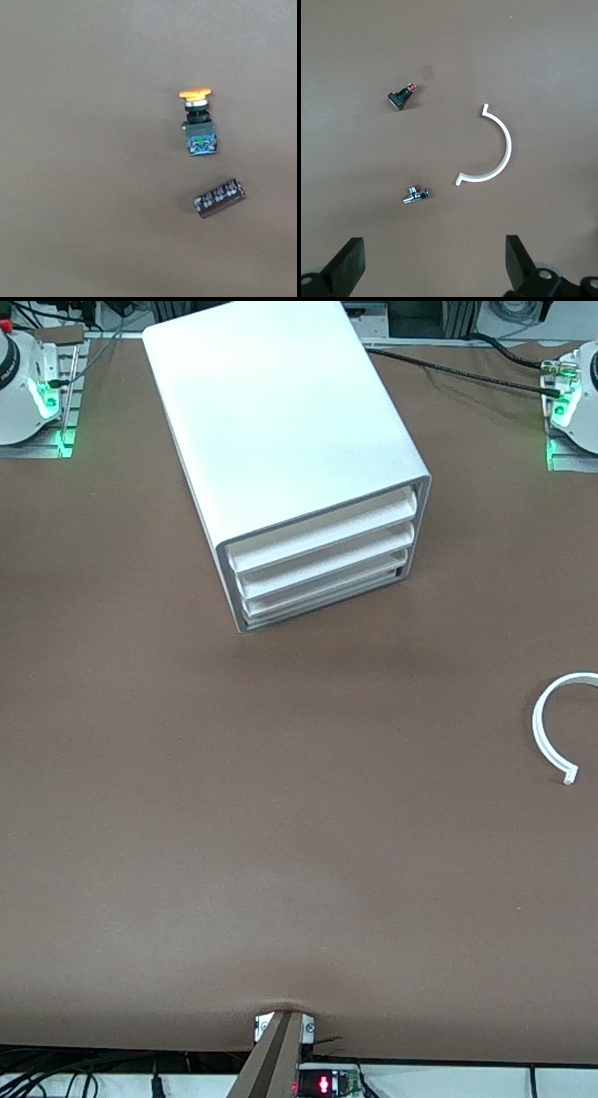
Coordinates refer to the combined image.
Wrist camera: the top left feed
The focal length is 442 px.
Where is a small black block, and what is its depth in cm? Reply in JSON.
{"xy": [221, 197], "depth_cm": 55.6}
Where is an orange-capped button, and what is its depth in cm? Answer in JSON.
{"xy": [199, 127], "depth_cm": 53.5}
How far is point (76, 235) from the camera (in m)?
0.600
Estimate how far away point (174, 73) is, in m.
0.549
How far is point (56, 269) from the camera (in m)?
0.613
